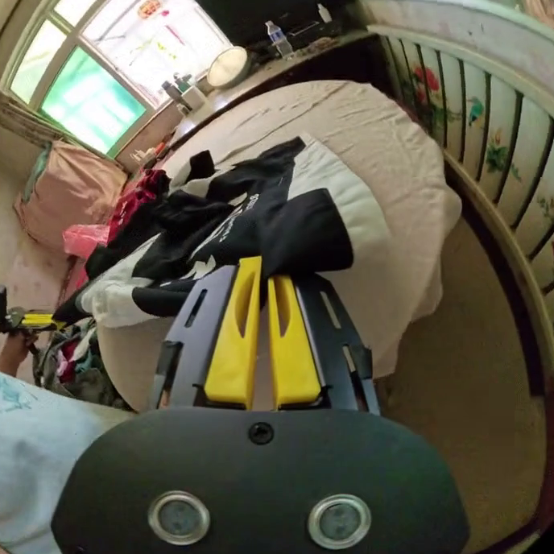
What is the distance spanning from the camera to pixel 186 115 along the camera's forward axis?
1.094 m

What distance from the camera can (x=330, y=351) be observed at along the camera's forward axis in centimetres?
7.4

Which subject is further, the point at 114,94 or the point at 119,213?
the point at 114,94

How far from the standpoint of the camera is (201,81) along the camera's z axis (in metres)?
1.063

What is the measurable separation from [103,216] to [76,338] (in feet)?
4.002

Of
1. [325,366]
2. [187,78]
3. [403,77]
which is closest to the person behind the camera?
[325,366]

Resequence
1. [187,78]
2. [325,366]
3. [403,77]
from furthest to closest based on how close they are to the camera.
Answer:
[187,78]
[403,77]
[325,366]

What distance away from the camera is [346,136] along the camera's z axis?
0.418m

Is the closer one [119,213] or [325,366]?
[325,366]

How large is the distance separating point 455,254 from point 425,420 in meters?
0.674

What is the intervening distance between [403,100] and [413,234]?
1.031 meters

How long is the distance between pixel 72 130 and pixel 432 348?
9.268 ft

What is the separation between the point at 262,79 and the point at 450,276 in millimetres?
1173

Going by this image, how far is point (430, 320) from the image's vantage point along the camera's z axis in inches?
30.59

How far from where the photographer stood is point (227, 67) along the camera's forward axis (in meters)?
0.893

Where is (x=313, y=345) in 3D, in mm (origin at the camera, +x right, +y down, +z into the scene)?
(13, 24, 76)

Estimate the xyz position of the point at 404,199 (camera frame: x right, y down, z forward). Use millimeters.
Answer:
(200, -116, 307)

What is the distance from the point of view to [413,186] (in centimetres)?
30.6

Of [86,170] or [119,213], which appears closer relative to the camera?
[119,213]

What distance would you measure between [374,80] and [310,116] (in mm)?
691

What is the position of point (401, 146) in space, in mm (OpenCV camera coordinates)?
(236, -234, 342)

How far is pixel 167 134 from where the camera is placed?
4.401 ft

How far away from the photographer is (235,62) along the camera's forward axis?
867 mm
